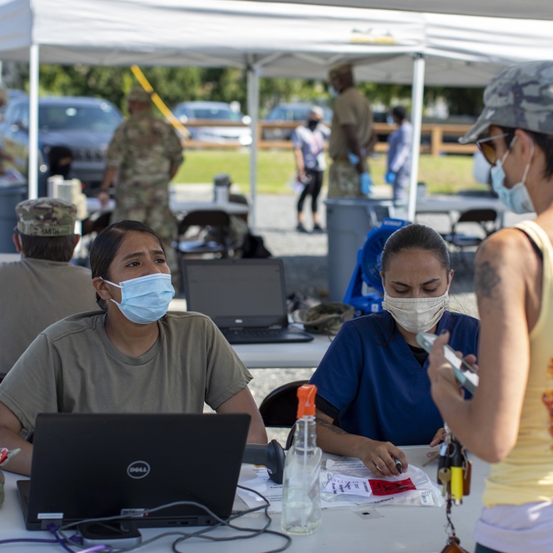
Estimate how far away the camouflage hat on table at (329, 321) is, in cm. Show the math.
Endpoints: (303, 315), (355, 315)
Physical size ≈ 24.0 cm
Size in the image = 355 − 303 = 52 px
Focal length ≈ 910 px
Distance = focal length × physical size ÷ size in the image = 910 × 24.0 ÷ 52 = 420.0 cm
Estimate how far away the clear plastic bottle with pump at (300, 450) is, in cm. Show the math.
Endpoints: (303, 384), (300, 535)
Physical size ≈ 32.9 cm
Size in the image = √((303 − 300)² + (535 − 384)²) = 151 px
Distance = focal length × physical size ÷ size in the image = 910 × 32.9 ÷ 151 = 198.3 cm
